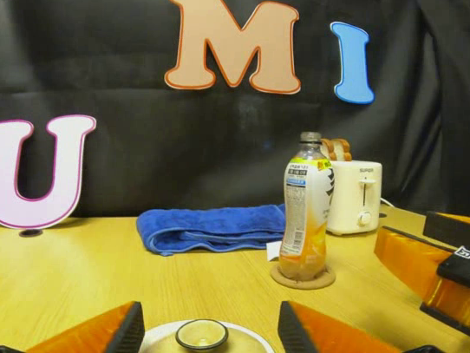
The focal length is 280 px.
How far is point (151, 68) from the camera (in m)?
0.577
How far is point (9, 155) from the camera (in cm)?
52.6
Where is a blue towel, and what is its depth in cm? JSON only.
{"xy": [226, 229], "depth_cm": 49.6}
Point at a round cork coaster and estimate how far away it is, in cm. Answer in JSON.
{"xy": [327, 277], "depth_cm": 31.8}
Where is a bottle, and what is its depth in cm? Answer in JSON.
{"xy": [307, 179], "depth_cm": 28.6}
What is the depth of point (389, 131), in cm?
70.0
